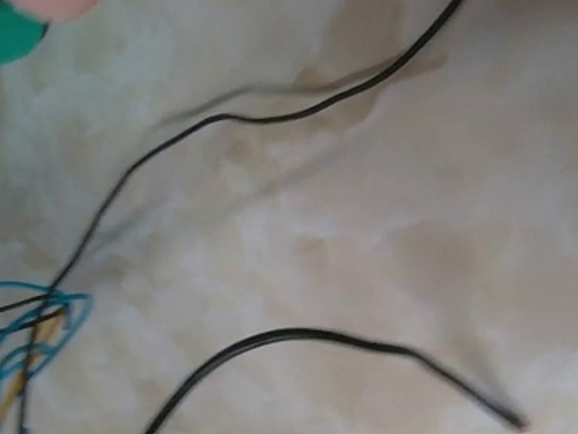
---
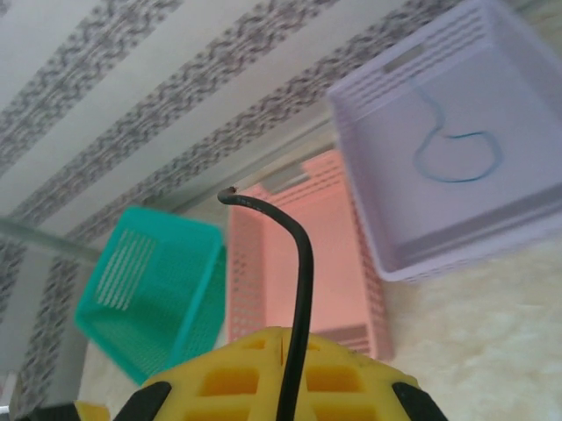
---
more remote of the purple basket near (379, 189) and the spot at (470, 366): the purple basket near (379, 189)
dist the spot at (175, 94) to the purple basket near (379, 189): 38.0cm
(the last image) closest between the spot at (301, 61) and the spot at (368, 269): the spot at (368, 269)
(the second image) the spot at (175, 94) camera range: 59.5cm
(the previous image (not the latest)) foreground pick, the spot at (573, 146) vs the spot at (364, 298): the spot at (573, 146)
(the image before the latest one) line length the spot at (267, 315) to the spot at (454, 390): 6.8cm
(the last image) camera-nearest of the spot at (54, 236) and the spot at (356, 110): the spot at (356, 110)
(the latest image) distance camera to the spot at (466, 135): 47.3cm
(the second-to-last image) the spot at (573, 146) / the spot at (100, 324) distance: 22.0cm
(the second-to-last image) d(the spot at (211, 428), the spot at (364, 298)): 10.6cm
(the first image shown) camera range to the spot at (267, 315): 20.9cm
